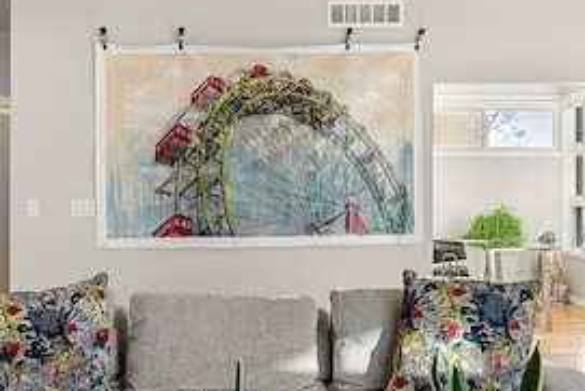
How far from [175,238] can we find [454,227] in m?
4.15

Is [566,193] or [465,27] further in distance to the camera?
[566,193]

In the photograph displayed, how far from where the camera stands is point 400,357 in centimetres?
262

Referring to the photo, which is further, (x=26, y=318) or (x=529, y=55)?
(x=529, y=55)

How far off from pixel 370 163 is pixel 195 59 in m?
1.39

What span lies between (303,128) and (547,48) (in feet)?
5.93

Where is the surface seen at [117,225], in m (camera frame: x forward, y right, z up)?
(4.63, -1.19, -0.20)

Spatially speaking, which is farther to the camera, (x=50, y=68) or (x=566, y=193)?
(x=566, y=193)

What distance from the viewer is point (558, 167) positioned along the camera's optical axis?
25.5 feet

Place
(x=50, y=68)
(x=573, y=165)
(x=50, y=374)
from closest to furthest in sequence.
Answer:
(x=50, y=374)
(x=50, y=68)
(x=573, y=165)

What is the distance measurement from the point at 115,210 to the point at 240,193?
857 millimetres

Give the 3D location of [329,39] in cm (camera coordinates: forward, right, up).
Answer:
(474, 25, 107)

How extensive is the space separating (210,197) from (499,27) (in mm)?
2336

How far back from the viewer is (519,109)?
25.4 ft

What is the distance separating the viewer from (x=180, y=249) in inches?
183

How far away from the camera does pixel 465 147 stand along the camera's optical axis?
25.7ft

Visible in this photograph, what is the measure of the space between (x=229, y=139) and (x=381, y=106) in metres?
1.06

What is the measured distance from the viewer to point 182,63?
4667 millimetres

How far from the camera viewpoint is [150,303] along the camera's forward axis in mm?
2847

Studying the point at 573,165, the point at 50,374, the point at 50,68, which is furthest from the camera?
the point at 573,165

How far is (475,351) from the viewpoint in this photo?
100 inches

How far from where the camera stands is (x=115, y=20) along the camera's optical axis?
4690 mm

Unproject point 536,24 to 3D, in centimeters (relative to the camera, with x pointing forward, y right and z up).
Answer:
(484, 170, 120)
